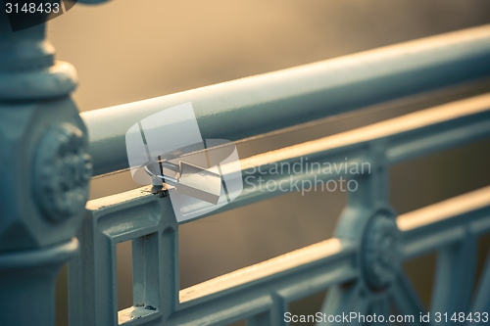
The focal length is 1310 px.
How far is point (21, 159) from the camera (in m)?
0.979
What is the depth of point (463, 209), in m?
1.522
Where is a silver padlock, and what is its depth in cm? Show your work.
Pixel: (187, 179)
Opposite edges: (145, 166), (220, 190)
Size in the image = sqrt((220 - 145)**2 + (190 - 166)**2) = 79 px
Real size ~ 7.0 cm
Distance = focal length * real size / size in the image = 1310 * 7.0 / 79 = 116.1 cm
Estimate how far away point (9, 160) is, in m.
0.976
